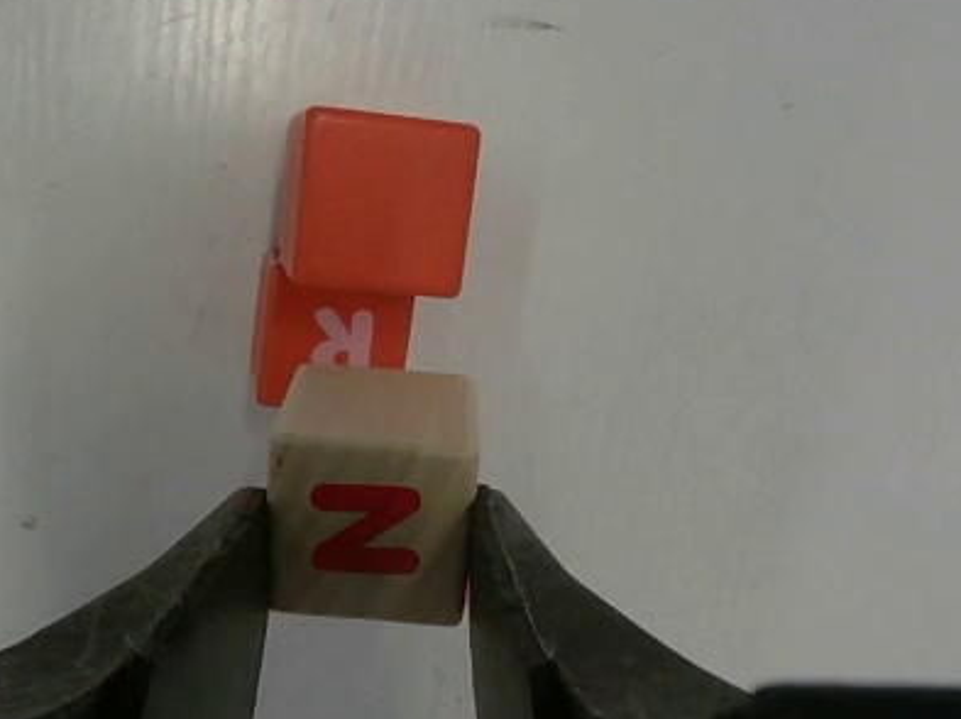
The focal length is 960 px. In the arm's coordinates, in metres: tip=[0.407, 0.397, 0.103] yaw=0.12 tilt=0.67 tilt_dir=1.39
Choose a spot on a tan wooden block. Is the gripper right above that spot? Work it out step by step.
Tan wooden block: at (375, 448)
Where the gripper would land: (367, 509)
Offset right in the image ≈ 0.000 m
Offset up in the image ≈ 0.013 m
Image right, in the arm's axes = (cos(yaw), sin(yaw)) = (cos(0.12), sin(0.12)) = (0.993, 0.120)
Image up, in the arm's axes = (-sin(yaw), cos(yaw)) = (-0.120, 0.993)
Move = offset right × image right + offset up × image up = 0.000 × (0.993, 0.120) + 0.013 × (-0.120, 0.993) = (-0.002, 0.013) m
Goal = tip + move = (0.407, 0.397) + (-0.002, 0.013) = (0.405, 0.410) m
Length of the move = √((-0.002)² + 0.013²) = 0.013 m
Lined up (within 0.02 m)? 0.013 < 0.02, so yes
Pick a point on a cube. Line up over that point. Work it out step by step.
Cube: at (380, 184)
Where the gripper would land: (367, 509)
Offset right in the image ≈ 0.007 m
Offset up in the image ≈ 0.049 m
Image right, in the arm's axes = (cos(yaw), sin(yaw)) = (cos(0.12), sin(0.12)) = (0.993, 0.120)
Image up, in the arm's axes = (-sin(yaw), cos(yaw)) = (-0.120, 0.993)
Move = offset right × image right + offset up × image up = 0.007 × (0.993, 0.120) + 0.049 × (-0.120, 0.993) = (0.001, 0.049) m
Goal = tip + move = (0.407, 0.397) + (0.001, 0.049) = (0.408, 0.446) m
Length of the move = √(0.001² + 0.049²) = 0.049 m
Already lined up (within 0.02 m)? 0.049 ≥ 0.02, so no
